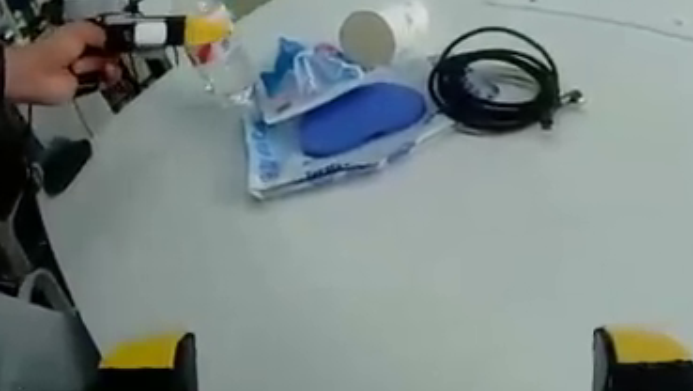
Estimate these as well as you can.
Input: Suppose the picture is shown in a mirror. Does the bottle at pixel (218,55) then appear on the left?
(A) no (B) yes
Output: A
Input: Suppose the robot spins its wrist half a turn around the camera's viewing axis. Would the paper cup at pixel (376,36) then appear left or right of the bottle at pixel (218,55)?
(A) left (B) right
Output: A
